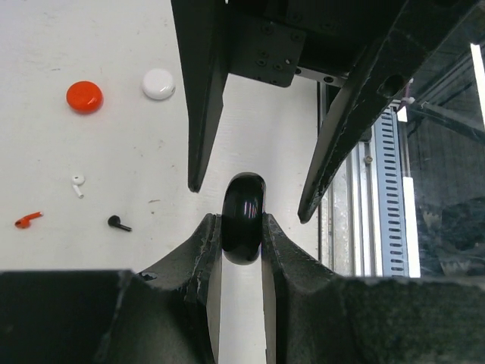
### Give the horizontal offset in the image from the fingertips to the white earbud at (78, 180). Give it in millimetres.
I'd say 228 millimetres left.

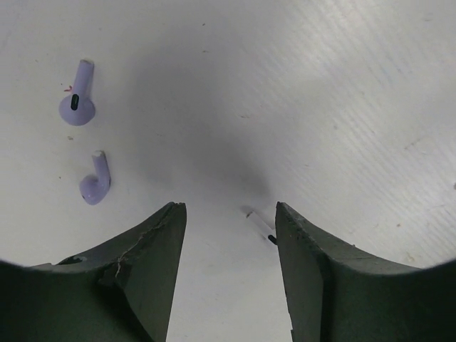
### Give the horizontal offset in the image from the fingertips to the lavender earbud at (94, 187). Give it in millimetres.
I'd say 78 millimetres left.

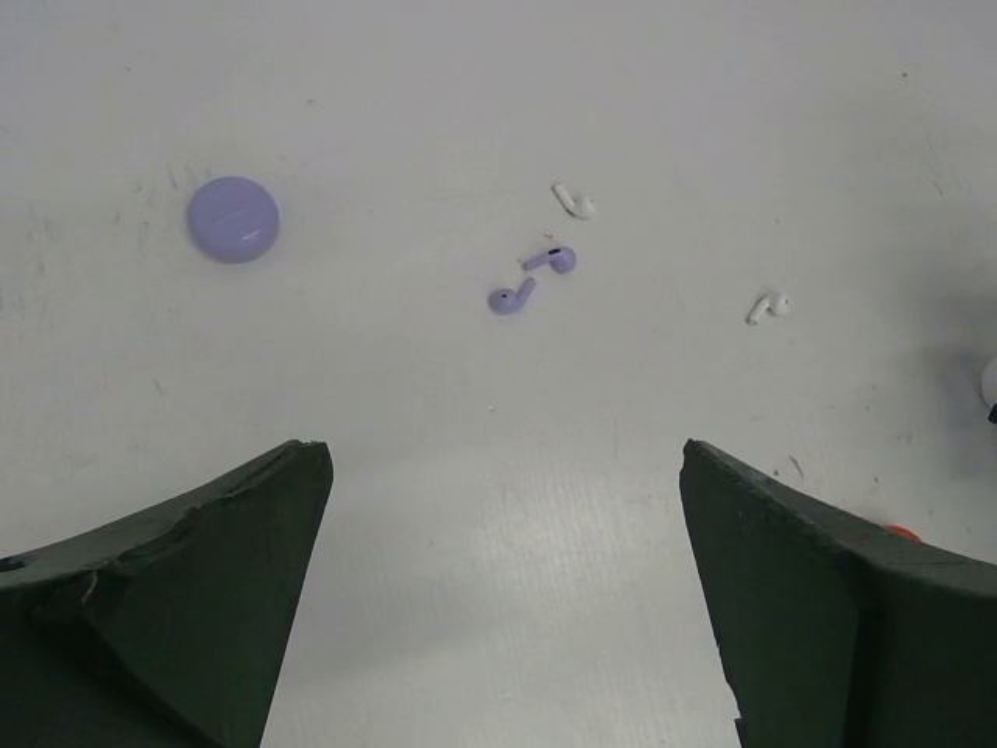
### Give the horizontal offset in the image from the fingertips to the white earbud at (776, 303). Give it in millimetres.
I'd say 183 millimetres right.

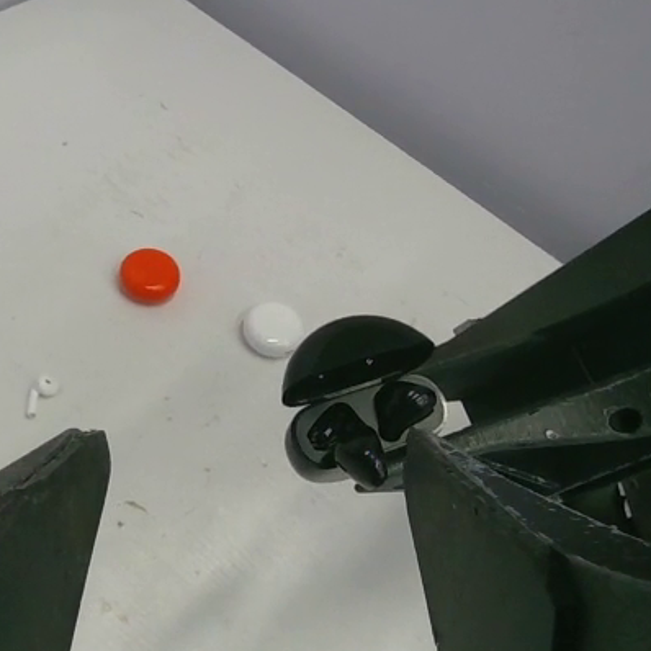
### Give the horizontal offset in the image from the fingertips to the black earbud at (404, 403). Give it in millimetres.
I'd say 43 millimetres right.

